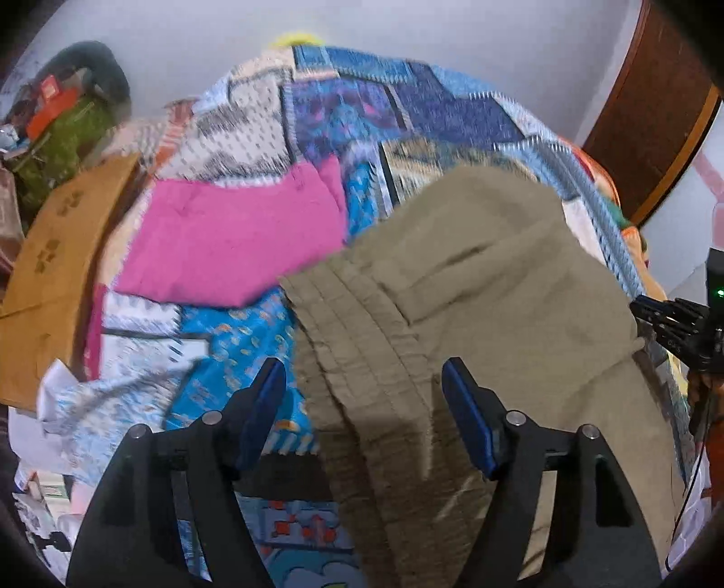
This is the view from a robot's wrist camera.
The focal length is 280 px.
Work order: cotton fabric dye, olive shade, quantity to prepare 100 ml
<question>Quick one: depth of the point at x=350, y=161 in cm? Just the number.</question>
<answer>27.0</answer>
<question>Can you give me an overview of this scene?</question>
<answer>A large olive-brown garment or cloth is spread over a patchwork cover, with a bright pink cloth lying beside it. Two dark gripper fingers reach in from the bottom, and another dark gripper-like device is at the right edge. A wooden board and some clutter are on the left, with a pale wall behind.</answer>
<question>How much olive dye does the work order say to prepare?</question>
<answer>The work order says to prepare 100 ml of olive dye.</answer>
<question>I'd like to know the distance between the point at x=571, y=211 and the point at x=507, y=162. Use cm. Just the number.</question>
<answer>12.5</answer>
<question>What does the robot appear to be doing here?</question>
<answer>It seems to be handling or folding cloth items laid out on a bed.</answer>
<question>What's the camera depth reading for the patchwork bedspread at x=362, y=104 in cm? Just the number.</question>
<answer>39.0</answer>
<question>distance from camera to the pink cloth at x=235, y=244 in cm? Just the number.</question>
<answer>25.5</answer>
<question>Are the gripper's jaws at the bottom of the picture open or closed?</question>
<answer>The jaws are open, with a clear gap between them.</answer>
